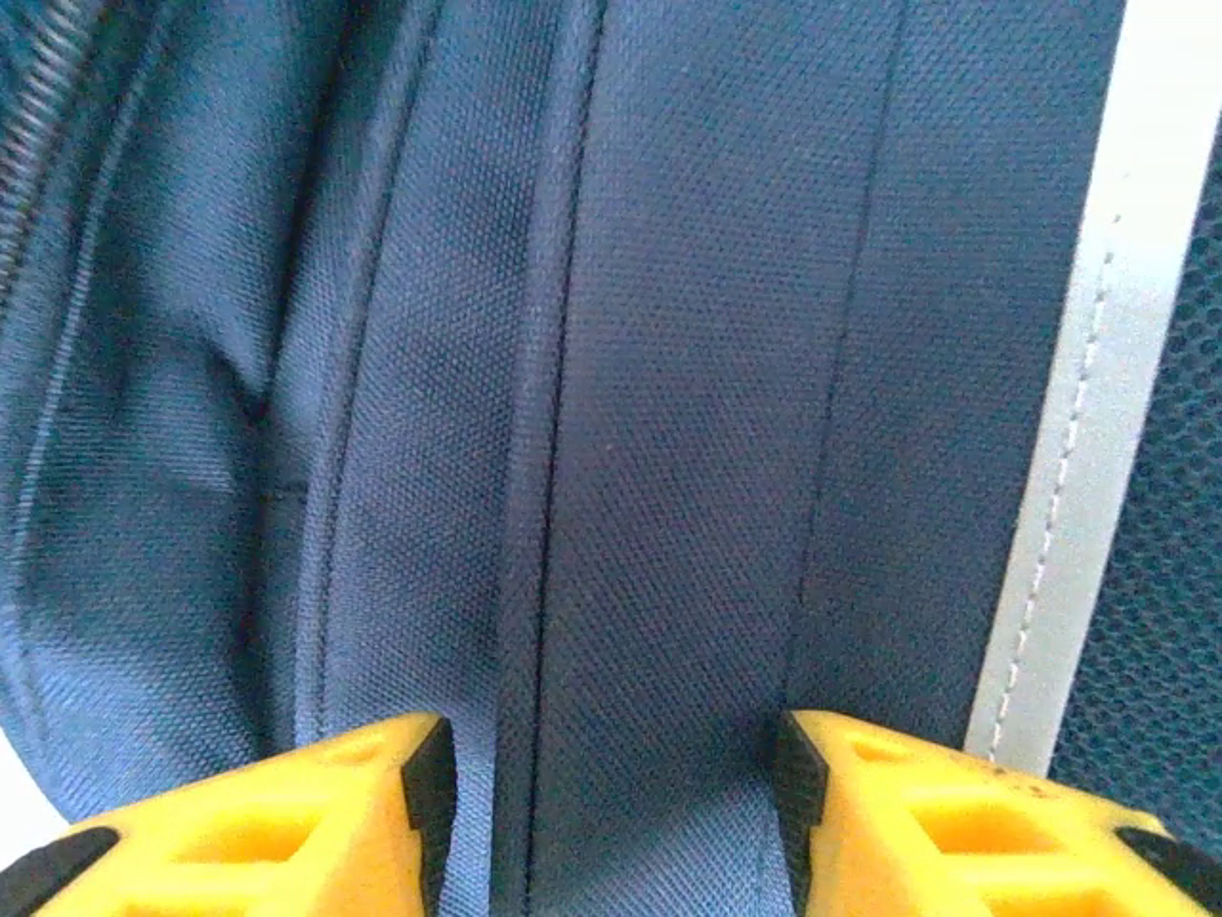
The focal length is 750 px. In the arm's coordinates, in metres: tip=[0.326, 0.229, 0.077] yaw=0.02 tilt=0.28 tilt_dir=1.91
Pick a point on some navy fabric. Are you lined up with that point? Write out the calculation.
Navy fabric: pixel (688, 383)
Spot straight below the gripper: (616, 750)
Gap right in the picture ≈ 0.008 m
Gap up in the picture ≈ 0.046 m
Picture right, in the arm's axes = (cos(yaw), sin(yaw)) = (cos(0.02), sin(0.02)) = (1.000, 0.020)
Picture up, in the arm's axes = (-sin(yaw), cos(yaw)) = (-0.020, 1.000)
Move = gap right * picture right + gap up * picture up = 0.008 * (1.000, 0.020) + 0.046 * (-0.020, 1.000) = (0.007, 0.046) m
Target = tip + move = (0.326, 0.229) + (0.007, 0.046) = (0.333, 0.275) m
Length of the move = sqrt(0.007^2 + 0.046^2) = 0.047 m
Lined up (within 0.02 m)? 0.047 >= 0.02, so no
